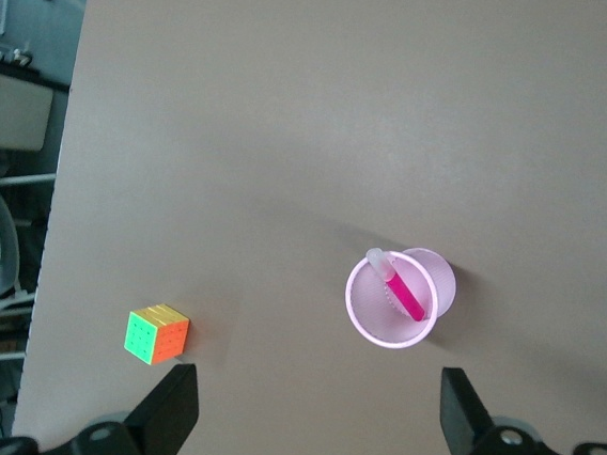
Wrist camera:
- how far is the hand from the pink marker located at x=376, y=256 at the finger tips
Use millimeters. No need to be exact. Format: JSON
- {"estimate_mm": 213}
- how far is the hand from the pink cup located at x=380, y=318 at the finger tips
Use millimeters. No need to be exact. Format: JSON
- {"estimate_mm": 277}
